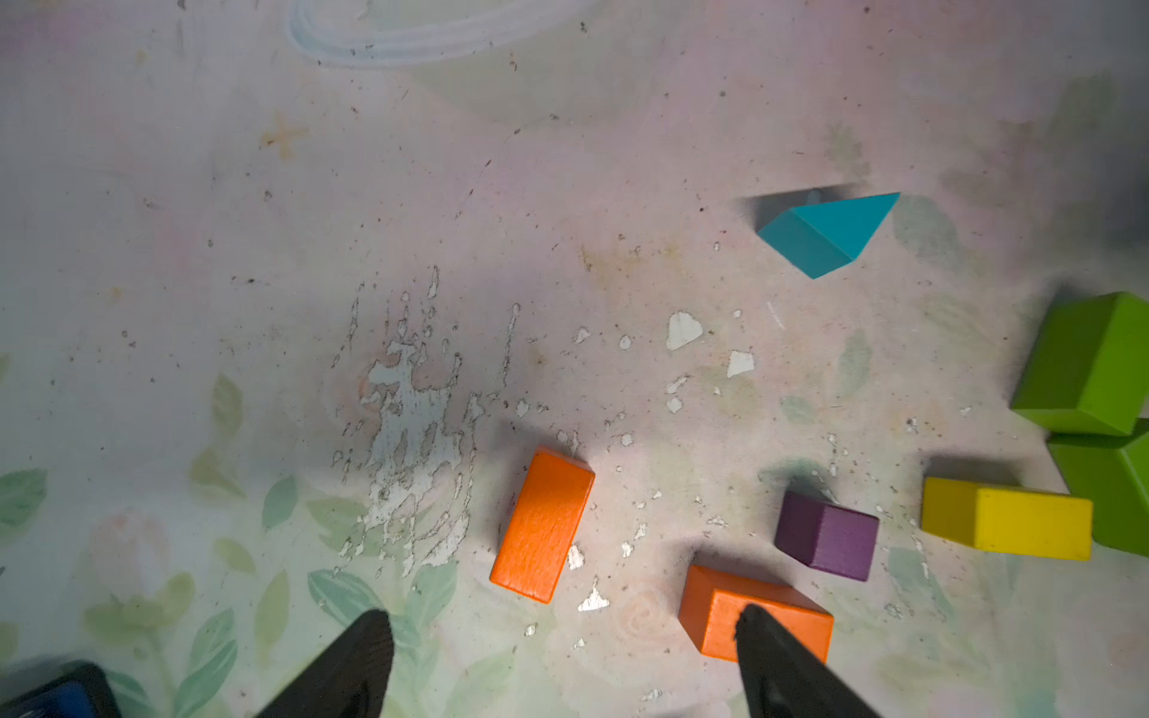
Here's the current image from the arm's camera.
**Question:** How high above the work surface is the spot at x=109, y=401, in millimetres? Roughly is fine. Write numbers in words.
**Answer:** zero millimetres

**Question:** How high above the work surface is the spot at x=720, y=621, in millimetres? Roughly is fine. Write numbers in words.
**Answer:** twenty-seven millimetres

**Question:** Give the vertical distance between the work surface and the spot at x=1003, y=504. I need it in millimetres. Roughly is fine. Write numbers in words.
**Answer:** twenty-seven millimetres

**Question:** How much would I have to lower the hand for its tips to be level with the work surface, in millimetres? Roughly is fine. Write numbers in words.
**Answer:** one hundred twelve millimetres

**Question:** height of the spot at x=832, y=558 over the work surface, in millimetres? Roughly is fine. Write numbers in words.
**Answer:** twenty-seven millimetres

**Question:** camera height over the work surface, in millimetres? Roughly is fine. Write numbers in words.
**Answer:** two hundred eight millimetres

